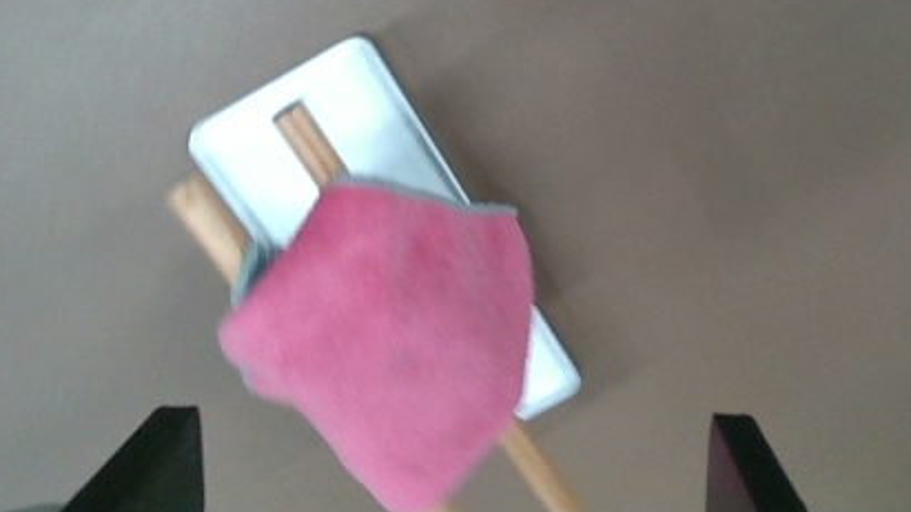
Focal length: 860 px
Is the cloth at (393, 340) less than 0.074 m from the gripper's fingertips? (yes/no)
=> No.
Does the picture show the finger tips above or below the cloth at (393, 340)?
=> Below.
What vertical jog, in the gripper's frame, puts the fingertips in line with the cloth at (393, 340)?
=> Down 0.033 m.
